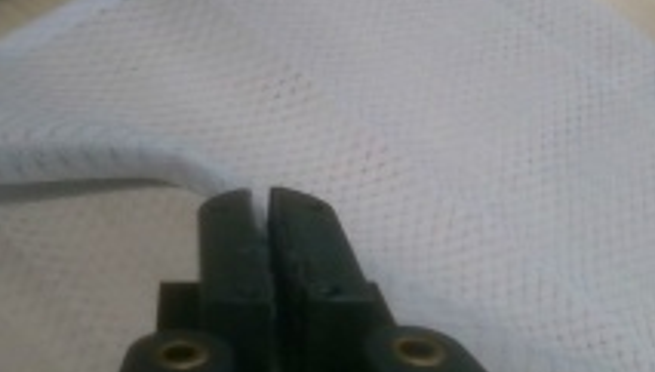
Find the real distance, not the image one, between the surface at [398, 290] and the surface at [93, 63]. A rough figure will do. 0.16 m
Could you estimate how far the surface at [561, 158] is from the camera? A rough figure will do. 0.33 m
Estimate how far from the lens the surface at [93, 63] is. A rough figure will do. 0.27 m
Please estimate how far the surface at [487, 23] lies from the surface at [561, 158]. A rough figure will do. 0.08 m
